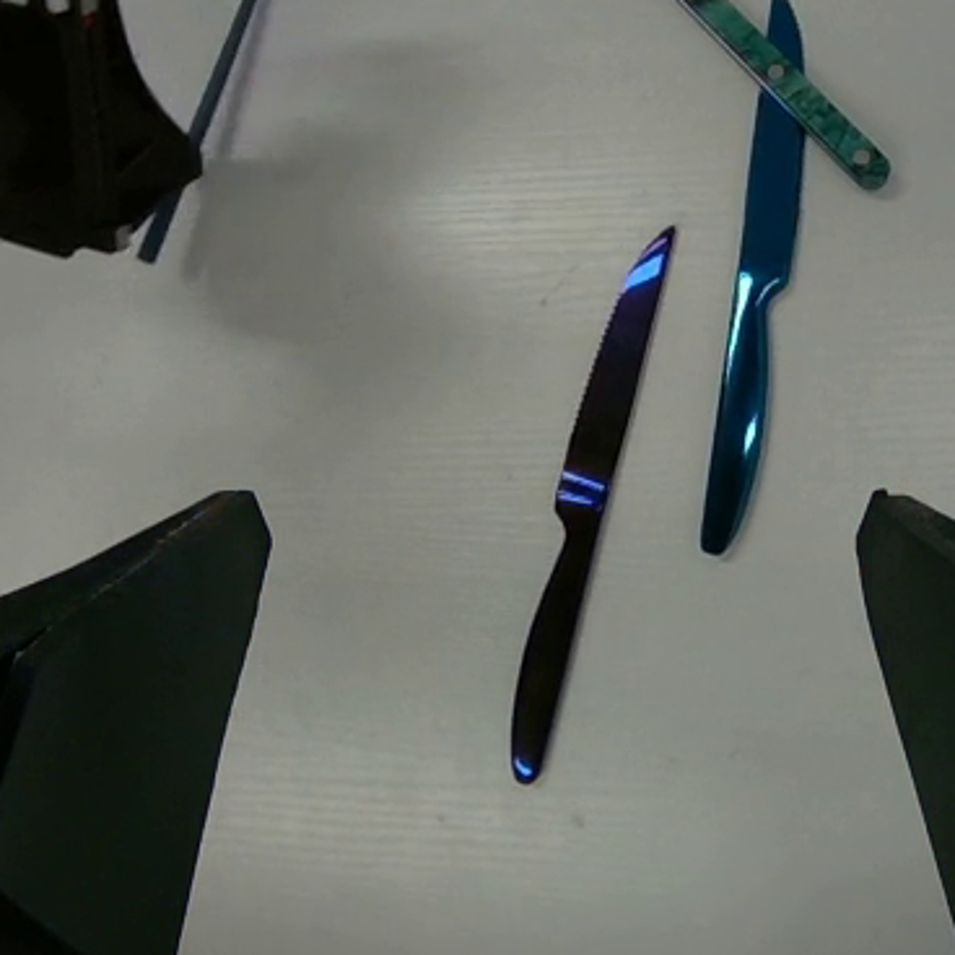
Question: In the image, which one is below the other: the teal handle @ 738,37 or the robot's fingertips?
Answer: The robot's fingertips.

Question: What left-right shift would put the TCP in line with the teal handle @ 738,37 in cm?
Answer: 6.7 cm right.

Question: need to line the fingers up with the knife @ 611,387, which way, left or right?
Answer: Right.

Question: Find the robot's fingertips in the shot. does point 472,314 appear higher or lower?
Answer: Higher.

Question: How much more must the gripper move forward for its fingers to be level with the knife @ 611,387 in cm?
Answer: About 16.8 cm.

